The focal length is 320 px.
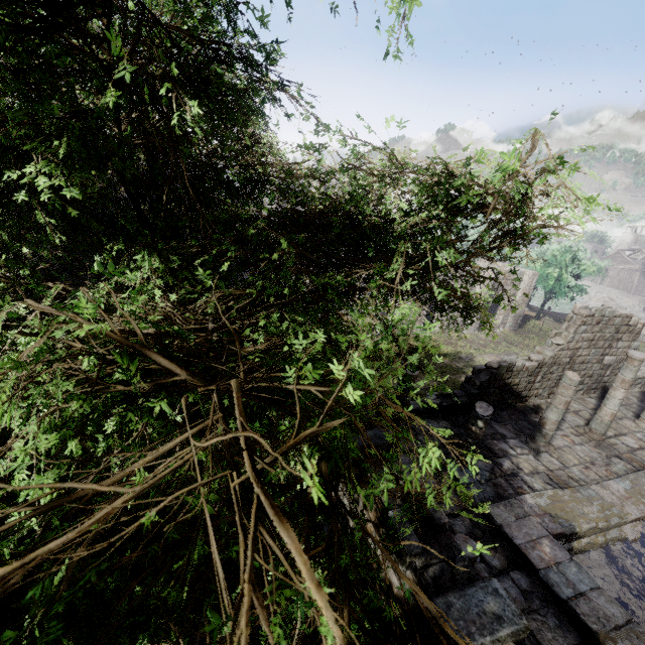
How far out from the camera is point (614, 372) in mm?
17109

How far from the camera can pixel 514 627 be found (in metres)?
3.05

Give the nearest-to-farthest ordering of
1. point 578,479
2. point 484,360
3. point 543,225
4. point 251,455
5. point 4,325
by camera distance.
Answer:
point 251,455 → point 543,225 → point 4,325 → point 578,479 → point 484,360

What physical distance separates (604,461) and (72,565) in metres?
17.3

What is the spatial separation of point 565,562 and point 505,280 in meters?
24.4

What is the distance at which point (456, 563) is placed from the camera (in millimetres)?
3799

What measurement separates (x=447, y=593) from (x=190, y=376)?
3596 mm

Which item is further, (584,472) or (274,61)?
(584,472)

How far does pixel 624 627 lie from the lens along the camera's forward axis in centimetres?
705

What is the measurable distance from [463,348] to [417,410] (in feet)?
44.2

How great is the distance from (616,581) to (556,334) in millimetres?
9597

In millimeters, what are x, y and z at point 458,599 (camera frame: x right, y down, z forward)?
(1363, 2781, 3242)

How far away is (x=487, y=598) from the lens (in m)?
3.27

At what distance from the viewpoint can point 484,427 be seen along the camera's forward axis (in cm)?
1117

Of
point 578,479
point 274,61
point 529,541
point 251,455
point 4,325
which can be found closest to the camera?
point 251,455

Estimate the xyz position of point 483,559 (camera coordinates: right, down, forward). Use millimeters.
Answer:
(4225, 6238, 8477)

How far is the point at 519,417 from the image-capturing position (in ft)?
47.9

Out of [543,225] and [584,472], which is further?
[584,472]

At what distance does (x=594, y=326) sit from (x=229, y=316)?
1777cm

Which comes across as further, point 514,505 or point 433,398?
point 433,398

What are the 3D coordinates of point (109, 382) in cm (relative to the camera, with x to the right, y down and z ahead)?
(-116, 33, 176)

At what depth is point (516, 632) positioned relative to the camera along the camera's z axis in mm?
3031

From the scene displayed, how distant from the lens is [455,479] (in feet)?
35.7
